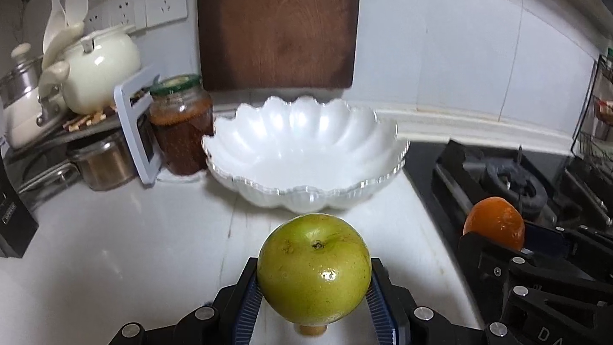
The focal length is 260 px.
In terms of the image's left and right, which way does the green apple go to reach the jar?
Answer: Left.
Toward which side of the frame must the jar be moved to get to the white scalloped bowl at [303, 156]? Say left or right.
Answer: Right.
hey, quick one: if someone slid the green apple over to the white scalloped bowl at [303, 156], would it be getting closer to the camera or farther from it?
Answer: Farther.
